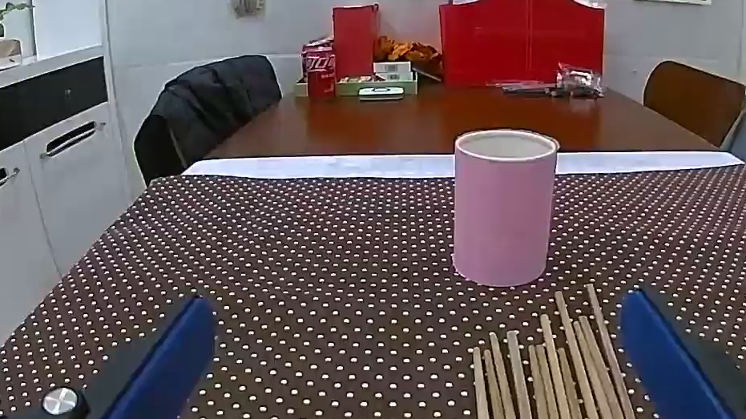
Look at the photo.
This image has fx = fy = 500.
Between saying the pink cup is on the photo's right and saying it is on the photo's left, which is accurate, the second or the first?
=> the first
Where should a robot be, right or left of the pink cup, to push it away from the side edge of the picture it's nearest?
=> right
